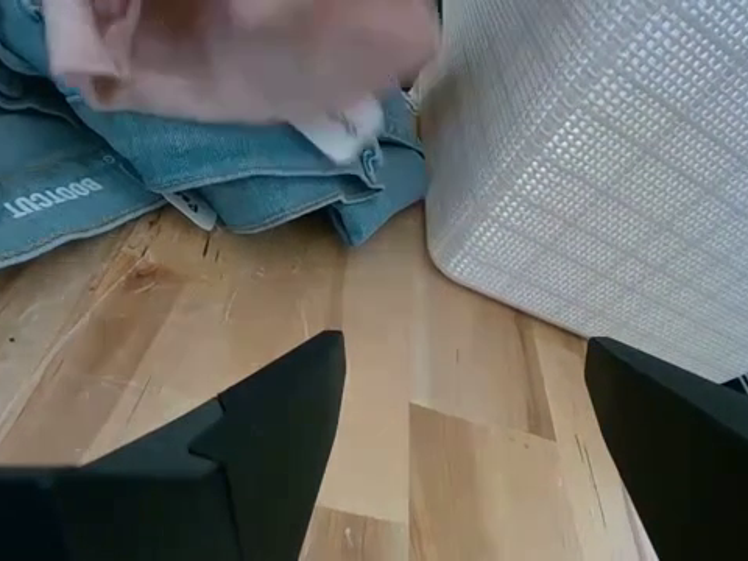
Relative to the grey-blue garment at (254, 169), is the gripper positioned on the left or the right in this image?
right
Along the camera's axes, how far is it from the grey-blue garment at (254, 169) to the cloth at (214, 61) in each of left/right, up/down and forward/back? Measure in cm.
0.9 left, 3.7 up, 2.4 back
